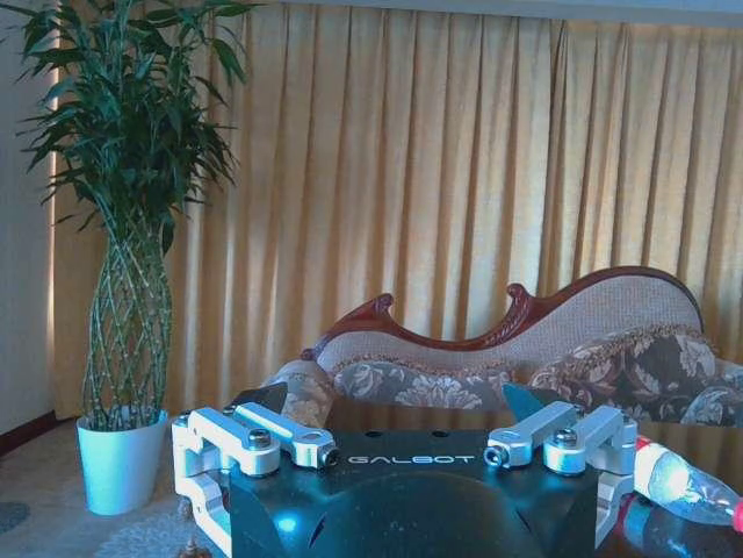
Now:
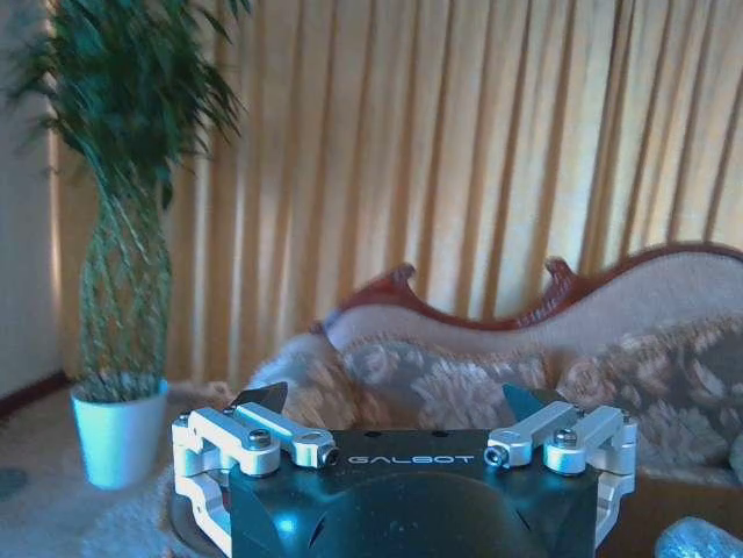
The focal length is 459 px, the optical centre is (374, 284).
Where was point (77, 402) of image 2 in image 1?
[81, 431]
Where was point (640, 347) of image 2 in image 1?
[590, 356]
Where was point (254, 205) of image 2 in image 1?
[243, 247]
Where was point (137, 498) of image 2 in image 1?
[139, 521]
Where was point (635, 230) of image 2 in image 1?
[583, 259]
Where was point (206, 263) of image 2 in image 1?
[197, 302]
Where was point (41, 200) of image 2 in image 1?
[41, 247]
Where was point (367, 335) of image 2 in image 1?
[355, 356]
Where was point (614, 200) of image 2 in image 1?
[563, 234]
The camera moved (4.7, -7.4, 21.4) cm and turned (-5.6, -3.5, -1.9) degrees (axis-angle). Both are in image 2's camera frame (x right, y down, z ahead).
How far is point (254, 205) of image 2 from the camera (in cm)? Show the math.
Same point in image 1: (243, 247)
Lens distortion: small
With the camera's turn undone = (243, 247) rotated by (5.6, 3.5, 1.9) degrees = (273, 198)
Parallax in x = 273 - 254 = 19 px
Pixels from centre = 273 - 374 = -101 px
Depth = (focal length × move right - pixels from centre × move ahead) / parallax = (459 × 4.7 - (-101) × 21.4) / 19 = (2157.3 - (-2161.4)) / 19 = 4318.7 / 19 = 227.3 cm
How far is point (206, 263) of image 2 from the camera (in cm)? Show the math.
Same point in image 1: (197, 302)
Lens distortion: small
With the camera's turn undone = (197, 302) rotated by (5.6, 3.5, 1.9) degrees = (229, 252)
Parallax in x = 229 - 206 = 23 px
Pixels from centre = 229 - 374 = -145 px
Depth = (focal length × move right - pixels from centre × move ahead) / parallax = (459 × 4.7 - (-145) × 21.4) / 23 = (2157.3 - (-3103)) / 23 = 5260.3 / 23 = 228.7 cm
